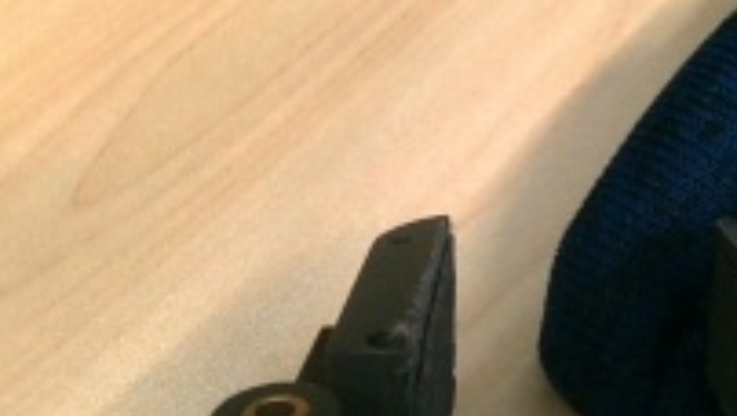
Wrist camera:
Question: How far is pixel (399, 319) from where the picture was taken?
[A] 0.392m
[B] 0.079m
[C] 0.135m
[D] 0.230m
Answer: B

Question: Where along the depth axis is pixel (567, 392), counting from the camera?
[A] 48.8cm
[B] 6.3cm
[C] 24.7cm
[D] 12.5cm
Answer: D

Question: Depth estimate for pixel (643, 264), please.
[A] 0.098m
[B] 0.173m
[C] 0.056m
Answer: A

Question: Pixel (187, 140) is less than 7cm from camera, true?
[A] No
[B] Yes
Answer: A

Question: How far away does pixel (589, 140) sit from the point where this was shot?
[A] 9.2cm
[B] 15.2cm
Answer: B

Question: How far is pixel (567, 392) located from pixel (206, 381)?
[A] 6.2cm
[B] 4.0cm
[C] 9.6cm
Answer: A

